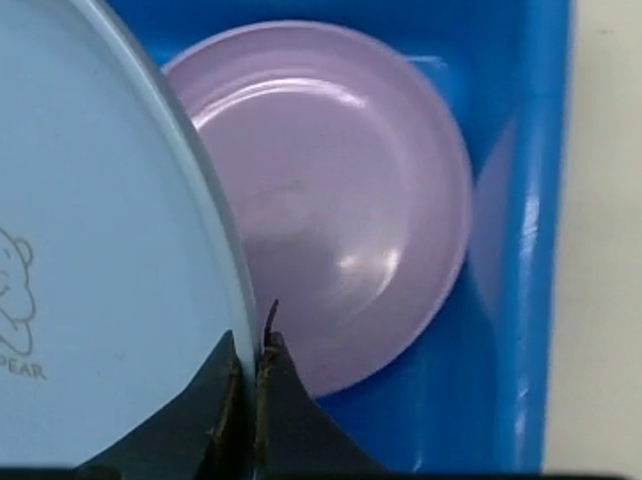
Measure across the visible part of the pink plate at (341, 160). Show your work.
True span: about 17.6 cm
Edges: (281, 21), (408, 345)
Span in the image = sqrt((408 - 281)^2 + (345 - 21)^2) = 348 px
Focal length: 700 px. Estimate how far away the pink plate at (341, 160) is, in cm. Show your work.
Distance = focal length * true span / span in the image = 700 * 17.6 / 348 = 35.4 cm
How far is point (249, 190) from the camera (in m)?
0.37
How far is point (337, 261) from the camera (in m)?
0.36
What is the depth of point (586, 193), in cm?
35.9
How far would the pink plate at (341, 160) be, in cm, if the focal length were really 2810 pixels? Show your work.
Distance = focal length * true span / span in the image = 2810 * 17.6 / 348 = 142.1 cm
